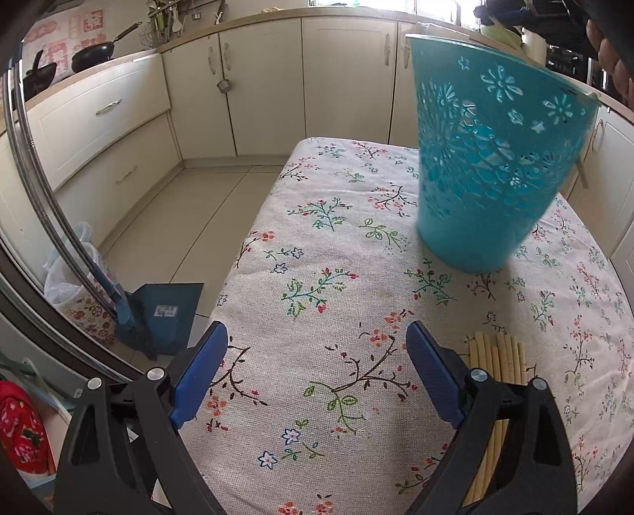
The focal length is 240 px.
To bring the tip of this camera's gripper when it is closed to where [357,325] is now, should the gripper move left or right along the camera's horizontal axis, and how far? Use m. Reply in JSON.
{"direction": "right", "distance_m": 0.025}

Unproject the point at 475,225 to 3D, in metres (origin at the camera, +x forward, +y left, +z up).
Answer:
(0.132, -0.103, 0.021)

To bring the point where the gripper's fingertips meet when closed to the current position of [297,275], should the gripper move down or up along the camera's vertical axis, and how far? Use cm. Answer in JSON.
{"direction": "up", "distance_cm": 2.3}

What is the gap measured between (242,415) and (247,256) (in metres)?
0.113

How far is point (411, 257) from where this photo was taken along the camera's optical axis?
181mm

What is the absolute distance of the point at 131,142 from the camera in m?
0.766

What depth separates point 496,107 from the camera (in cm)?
7.5

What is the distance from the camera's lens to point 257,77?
0.811m

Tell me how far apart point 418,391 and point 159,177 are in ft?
4.490

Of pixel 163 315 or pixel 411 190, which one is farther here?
pixel 163 315

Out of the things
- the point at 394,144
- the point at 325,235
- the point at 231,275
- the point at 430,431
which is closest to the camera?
the point at 430,431

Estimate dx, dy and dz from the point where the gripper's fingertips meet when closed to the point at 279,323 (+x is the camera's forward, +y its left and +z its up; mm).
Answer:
(12, 22, -5)

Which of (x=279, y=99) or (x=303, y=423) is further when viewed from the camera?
(x=279, y=99)

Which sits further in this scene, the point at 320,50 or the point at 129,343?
the point at 320,50

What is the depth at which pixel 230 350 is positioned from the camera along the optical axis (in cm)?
12.8

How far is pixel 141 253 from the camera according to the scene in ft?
2.599

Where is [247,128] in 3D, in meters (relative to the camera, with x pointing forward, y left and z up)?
(1.007, 0.329, 0.613)

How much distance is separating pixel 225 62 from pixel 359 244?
3.614 ft

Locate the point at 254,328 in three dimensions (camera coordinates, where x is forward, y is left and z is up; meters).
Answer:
(0.140, 0.037, -0.043)

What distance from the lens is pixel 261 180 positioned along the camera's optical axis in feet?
3.544

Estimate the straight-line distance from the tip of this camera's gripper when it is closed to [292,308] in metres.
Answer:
0.025

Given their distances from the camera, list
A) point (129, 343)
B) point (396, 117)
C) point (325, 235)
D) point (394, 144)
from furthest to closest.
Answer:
point (394, 144) > point (396, 117) > point (129, 343) > point (325, 235)

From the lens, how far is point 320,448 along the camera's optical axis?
0.093 meters

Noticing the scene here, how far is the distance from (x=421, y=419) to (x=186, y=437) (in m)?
0.126

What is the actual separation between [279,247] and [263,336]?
73 millimetres

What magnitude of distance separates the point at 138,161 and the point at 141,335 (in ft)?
2.925

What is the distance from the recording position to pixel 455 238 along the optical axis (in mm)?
153
